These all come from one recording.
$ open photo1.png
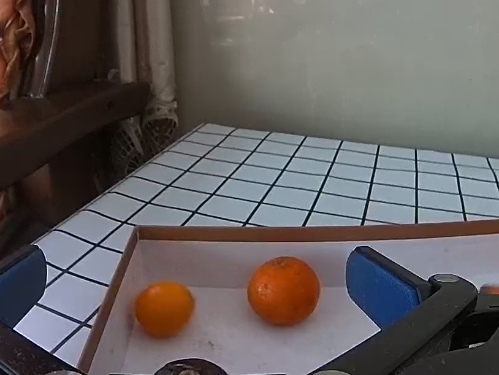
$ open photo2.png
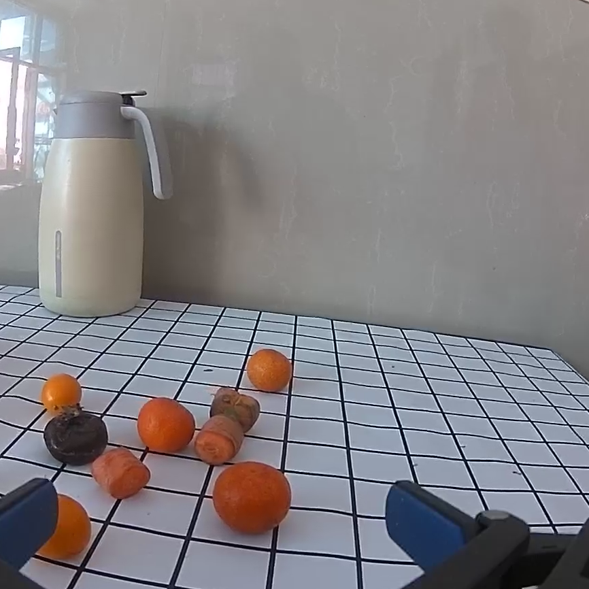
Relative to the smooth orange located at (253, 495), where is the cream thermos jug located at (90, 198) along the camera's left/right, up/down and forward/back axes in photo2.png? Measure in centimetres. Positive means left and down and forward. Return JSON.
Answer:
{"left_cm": 17.0, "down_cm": -26.5, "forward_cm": 29.1}
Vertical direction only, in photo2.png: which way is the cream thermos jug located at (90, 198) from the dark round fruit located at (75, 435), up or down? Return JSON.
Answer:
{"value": "up"}
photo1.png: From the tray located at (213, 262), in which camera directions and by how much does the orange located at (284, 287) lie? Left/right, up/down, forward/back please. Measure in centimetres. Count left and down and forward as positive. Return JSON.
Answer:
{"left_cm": -3.9, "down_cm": 0.6, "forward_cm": -3.5}
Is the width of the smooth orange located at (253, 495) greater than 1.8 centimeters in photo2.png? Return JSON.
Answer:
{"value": true}
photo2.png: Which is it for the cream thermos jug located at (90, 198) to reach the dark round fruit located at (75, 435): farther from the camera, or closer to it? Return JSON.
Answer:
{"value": "closer"}
